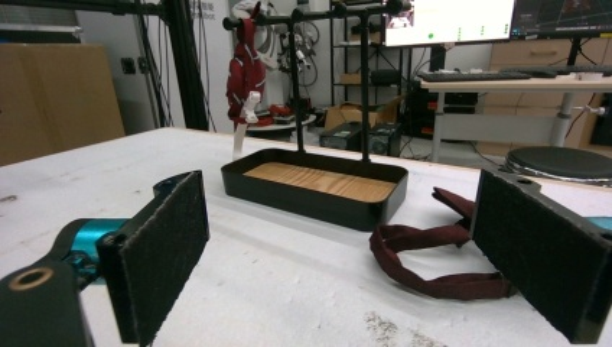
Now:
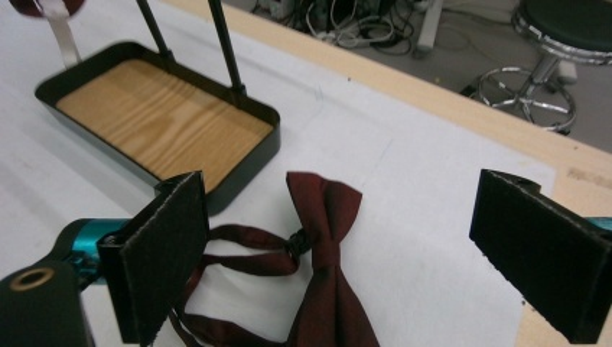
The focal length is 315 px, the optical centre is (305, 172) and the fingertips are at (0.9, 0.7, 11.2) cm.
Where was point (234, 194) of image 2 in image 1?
[392, 213]
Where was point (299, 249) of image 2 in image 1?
[466, 223]
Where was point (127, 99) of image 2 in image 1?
[279, 177]
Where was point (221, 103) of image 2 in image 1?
[348, 176]
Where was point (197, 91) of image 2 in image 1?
[327, 172]
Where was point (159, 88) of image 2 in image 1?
[298, 173]
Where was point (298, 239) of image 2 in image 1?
[462, 221]
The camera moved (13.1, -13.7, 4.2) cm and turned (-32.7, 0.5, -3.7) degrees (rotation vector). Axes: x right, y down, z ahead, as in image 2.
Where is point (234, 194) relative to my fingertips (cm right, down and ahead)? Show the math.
In image 1: (392, 213)
Lens distortion: small
Without the rotation = (392, 213) rotated by (32.7, -0.5, 3.7) degrees = (400, 30)
Disparity in x = 400 - 234 = 166 px
Pixels from centre = 400 - 305 = 95 px
Depth = (focal length * move right - pixels from centre * move ahead) / disparity = (315 * 13.1 - 95 * 4.2) / 166 = (4126.5 - 399) / 166 = 3727.5 / 166 = 22.5 cm
Right of the camera = (x - centre x) * depth / focal length = (234 - 305) * 22.5 / 315 = -5.1 cm
Down from the camera = (y - centre y) * depth / focal length = (194 - 172) * 22.5 / 315 = 1.6 cm
Offset = (right, down, depth) - fingertips = (-5.1, 1.6, 22.5) - (0.9, 0.7, 11.2) = (-6.0, 0.9, 11.3) cm
If I closed now, would that point be between the fingertips? no
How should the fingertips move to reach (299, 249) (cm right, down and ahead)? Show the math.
In image 1: (466, 223)
Lens distortion: small
Without the rotation = (466, 223) rotated by (32.7, -0.5, 3.7) degrees = (475, 47)
Disparity in y = 47 - 249 = -202 px
Pixels from centre = 47 - 172 = -125 px
Depth = (focal length * move down - pixels from centre * move ahead) / disparity = (315 * (-13.7) - (-125) * 4.2) / (-202) = (-4315.5 - (-525)) / (-202) = -3790.5 / (-202) = 18.8 cm
Right of the camera = (x - centre x) * depth / focal length = (299 - 305) * 18.8 / 315 = -0.4 cm
Down from the camera = (y - centre y) * depth / focal length = (249 - 172) * 18.8 / 315 = 4.6 cm
Offset = (right, down, depth) - fingertips = (-0.4, 4.6, 18.8) - (0.9, 0.7, 11.2) = (-1.3, 3.9, 7.6) cm
If I closed now, would that point be between the fingertips? no
